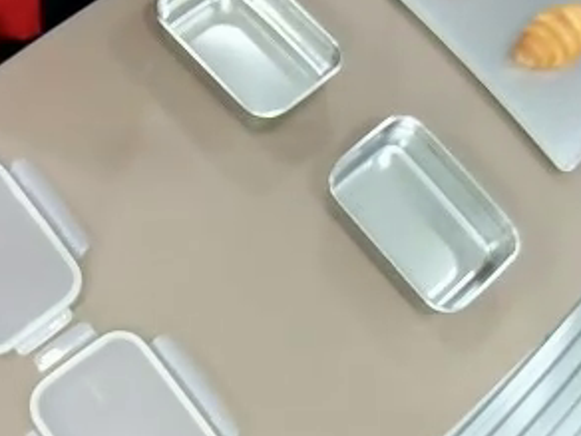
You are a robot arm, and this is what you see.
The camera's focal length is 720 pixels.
<question>In this image, which is closer: the spot at (x=568, y=345) or the spot at (x=454, y=357)?</question>
<answer>the spot at (x=454, y=357)</answer>
<question>In this image, which is closer: the spot at (x=536, y=60) or the spot at (x=203, y=237)?</question>
<answer>the spot at (x=203, y=237)</answer>
<question>More than 100 centimeters between the camera and the spot at (x=178, y=194)?</question>
<answer>no</answer>
<question>Tell me the distance between the camera and the spot at (x=182, y=221). A rough figure will do.</question>
<answer>71 centimeters</answer>
<question>200 centimeters — is the spot at (x=319, y=427) closer than that to the camera?</question>
<answer>yes</answer>
